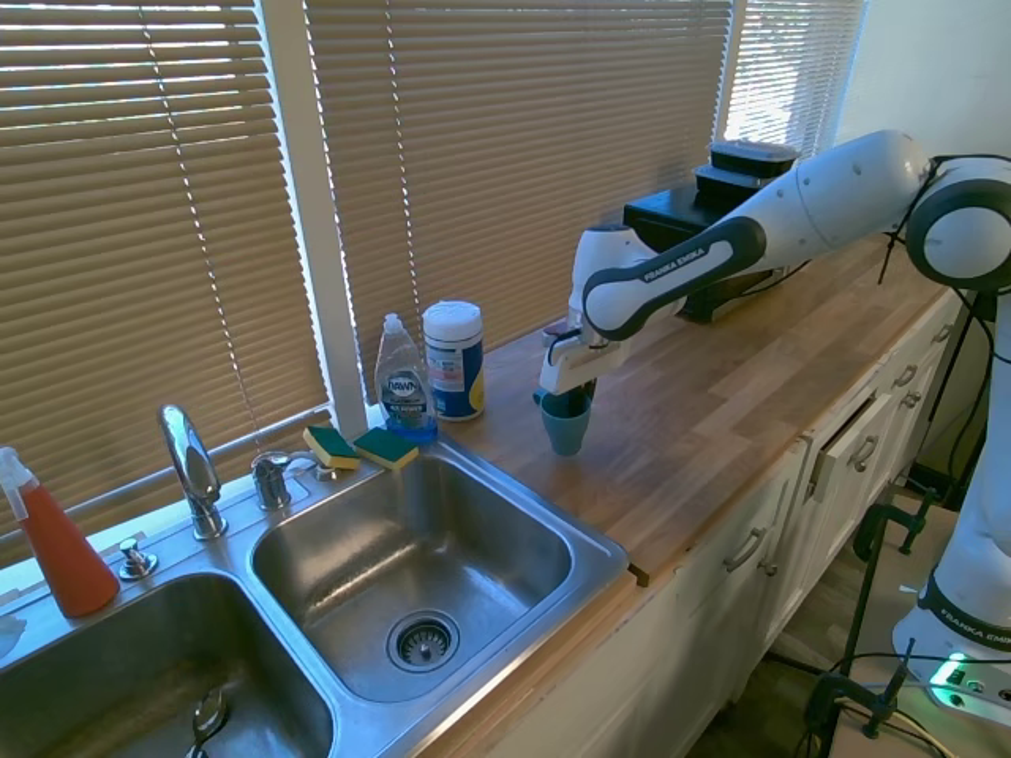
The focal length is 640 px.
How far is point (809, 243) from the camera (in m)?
0.731
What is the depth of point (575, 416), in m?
1.090
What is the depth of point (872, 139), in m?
0.675
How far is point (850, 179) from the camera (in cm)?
67.9
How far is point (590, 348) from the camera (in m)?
1.008
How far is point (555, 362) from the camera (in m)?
0.971
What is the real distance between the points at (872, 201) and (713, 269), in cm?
17.5
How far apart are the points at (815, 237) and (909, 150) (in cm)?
11.9
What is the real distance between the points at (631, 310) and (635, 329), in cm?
3.0
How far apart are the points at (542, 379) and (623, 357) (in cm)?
18.3
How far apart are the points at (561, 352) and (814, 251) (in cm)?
37.1
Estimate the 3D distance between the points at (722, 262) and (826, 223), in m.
0.116
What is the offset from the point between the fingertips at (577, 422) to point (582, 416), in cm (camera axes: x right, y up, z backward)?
0.6, 1.2, 1.8
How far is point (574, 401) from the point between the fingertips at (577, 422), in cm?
4.9
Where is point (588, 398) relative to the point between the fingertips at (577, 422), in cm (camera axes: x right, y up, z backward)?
1.6, 4.2, 2.5
